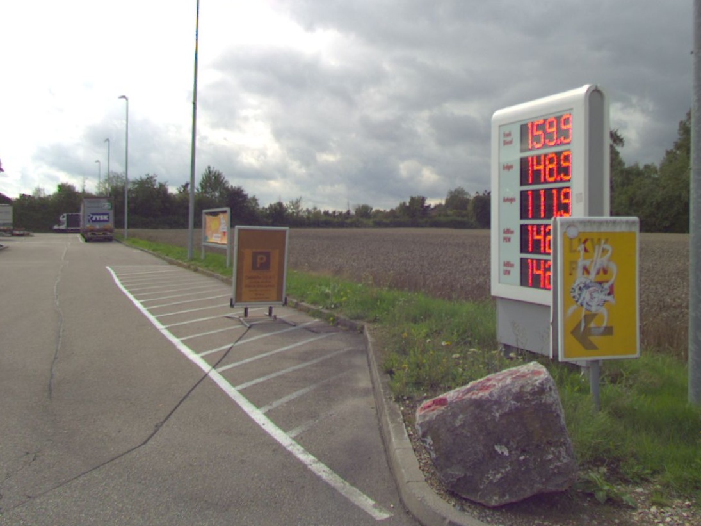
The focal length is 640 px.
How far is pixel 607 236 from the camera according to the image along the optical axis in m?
4.50

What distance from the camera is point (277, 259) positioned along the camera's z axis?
33.7 ft

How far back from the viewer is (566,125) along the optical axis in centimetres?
593

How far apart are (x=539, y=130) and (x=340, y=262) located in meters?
12.3

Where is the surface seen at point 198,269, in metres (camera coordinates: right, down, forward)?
(-5.13, 0.20, 21.67)

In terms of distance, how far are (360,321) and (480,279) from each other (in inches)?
120

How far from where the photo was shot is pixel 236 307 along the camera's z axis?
12.1m

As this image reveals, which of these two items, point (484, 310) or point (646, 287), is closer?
point (646, 287)

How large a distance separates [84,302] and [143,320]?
2.94m

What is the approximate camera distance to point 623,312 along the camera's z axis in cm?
453

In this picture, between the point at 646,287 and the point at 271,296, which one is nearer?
the point at 646,287

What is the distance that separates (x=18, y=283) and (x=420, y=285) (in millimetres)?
10888

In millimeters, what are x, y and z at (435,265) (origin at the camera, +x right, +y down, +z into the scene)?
(1843, 45, 13860)

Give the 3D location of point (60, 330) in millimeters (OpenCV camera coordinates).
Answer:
(-4134, 931, 9172)

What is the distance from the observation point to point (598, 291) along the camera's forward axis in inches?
177

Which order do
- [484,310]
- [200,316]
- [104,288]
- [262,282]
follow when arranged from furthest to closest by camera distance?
[104,288] → [200,316] → [262,282] → [484,310]

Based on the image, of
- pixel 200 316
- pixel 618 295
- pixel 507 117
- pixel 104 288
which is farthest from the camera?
pixel 104 288

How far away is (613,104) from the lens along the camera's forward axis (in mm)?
5637

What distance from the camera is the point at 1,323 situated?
9.90 metres

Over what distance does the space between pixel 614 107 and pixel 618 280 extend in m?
1.69

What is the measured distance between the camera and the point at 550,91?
5.96m

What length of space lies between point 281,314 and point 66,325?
3.45 metres
